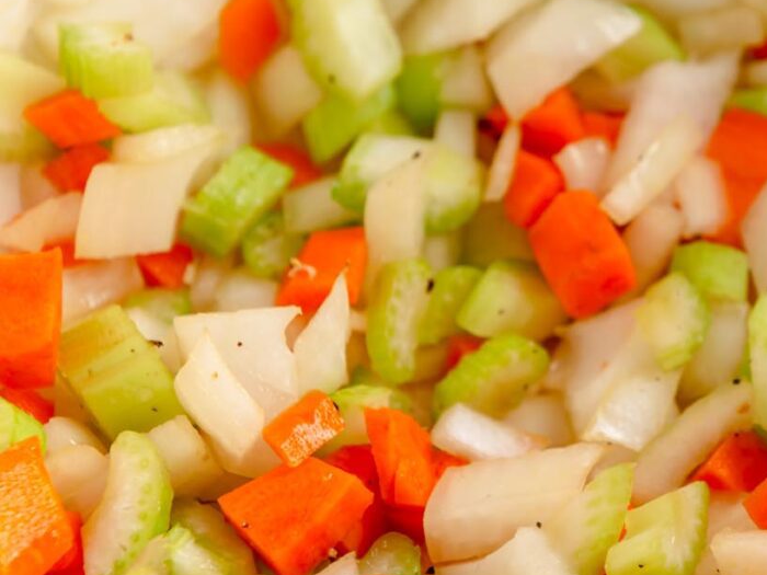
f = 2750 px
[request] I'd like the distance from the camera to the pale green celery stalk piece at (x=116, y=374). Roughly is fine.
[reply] Somewhere near 330 millimetres.
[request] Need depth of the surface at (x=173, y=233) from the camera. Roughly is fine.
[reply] 351 millimetres, roughly.
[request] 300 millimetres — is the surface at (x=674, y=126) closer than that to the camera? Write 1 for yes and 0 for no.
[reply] 0
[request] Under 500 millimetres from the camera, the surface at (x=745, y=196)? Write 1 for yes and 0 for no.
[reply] 1
